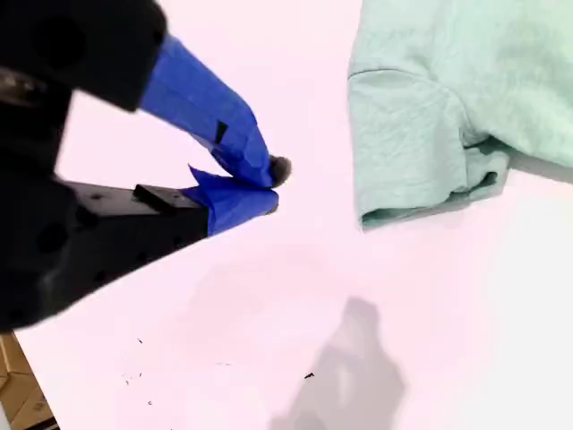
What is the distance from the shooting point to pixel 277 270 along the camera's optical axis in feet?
0.66

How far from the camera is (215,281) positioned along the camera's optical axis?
22.7cm

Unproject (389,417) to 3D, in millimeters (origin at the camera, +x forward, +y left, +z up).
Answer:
(140, -29, -82)

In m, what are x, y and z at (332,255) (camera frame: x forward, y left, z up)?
(0.180, -0.012, -0.025)

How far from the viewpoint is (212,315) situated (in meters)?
0.22

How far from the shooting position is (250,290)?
0.684 ft

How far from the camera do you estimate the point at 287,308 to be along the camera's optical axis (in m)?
0.19

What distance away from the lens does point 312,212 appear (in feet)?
0.64

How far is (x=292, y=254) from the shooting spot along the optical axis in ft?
0.65

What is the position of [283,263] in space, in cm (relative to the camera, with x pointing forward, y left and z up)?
(19.8, 1.2, -3.2)

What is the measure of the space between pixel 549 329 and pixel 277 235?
127 millimetres

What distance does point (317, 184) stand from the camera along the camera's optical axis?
200 millimetres

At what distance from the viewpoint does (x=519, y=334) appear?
4.88 inches

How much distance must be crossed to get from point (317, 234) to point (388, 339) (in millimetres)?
63
